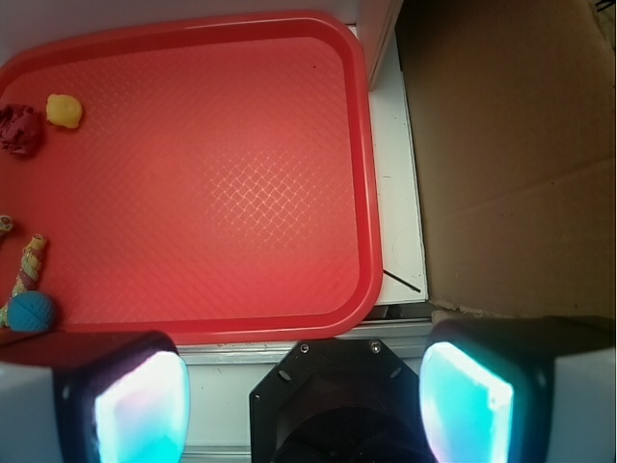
(1) Looking at this photo, what's the depth of the tray seen at (x=223, y=192) in m?
Solution: 0.286
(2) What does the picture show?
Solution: It shows a robot gripper's view of a mostly empty red tray with a few small, colourful items at its left side.
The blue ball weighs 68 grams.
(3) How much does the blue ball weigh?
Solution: The blue ball weighs 68 grams.
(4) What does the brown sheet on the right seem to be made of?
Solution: Cardboard
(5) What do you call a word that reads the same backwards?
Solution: A palindrome
(6) What depth would a depth sensor at the camera report for point (x=155, y=268) in m?
Solution: 0.280
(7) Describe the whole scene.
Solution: A red tray with a textured surface takes up much of the view, with a few small objects along its left side, including a yellow one, a dark red one, a blue ball and a twisted rope-like piece. Brown cardboard is on the right. At the bottom are black gripper parts with two glowing, bluish pads.
